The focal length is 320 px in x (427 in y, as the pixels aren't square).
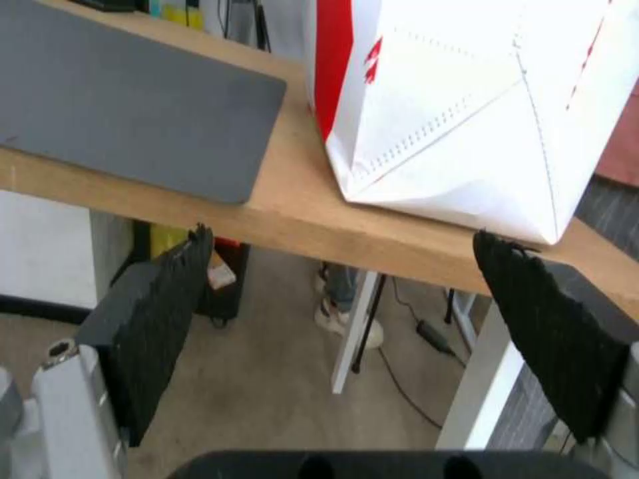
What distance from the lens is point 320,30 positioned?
10.23 inches

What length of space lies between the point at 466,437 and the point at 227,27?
74.04 inches

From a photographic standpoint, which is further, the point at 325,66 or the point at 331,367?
the point at 331,367

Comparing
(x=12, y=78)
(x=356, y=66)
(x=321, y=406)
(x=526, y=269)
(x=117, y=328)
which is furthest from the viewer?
(x=321, y=406)

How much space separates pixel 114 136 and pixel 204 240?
0.17 metres

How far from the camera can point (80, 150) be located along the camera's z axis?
207 mm

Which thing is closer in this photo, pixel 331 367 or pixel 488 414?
pixel 488 414

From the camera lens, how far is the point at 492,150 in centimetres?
23.3

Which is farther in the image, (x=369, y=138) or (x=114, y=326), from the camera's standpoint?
(x=369, y=138)

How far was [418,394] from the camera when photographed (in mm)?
1198

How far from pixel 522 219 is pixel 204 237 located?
0.25 m

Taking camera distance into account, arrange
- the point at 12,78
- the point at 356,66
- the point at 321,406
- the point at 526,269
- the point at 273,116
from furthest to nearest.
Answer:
the point at 321,406
the point at 273,116
the point at 12,78
the point at 356,66
the point at 526,269

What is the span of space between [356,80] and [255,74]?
0.33 meters

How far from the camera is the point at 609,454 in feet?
0.24

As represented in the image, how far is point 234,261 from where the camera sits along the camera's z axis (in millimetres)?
1350

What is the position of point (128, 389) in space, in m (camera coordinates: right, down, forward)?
(-0.045, 0.026, 0.075)

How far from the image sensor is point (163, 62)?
1.374ft

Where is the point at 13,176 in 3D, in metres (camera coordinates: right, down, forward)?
(-0.186, -0.029, 0.194)

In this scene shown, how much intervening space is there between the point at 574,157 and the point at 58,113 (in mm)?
390

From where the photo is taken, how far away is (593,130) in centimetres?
24.0

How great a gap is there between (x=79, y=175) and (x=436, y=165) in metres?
0.24

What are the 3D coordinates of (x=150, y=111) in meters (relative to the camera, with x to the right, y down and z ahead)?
(-0.151, -0.086, 0.286)

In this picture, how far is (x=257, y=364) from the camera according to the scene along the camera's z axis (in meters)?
1.09
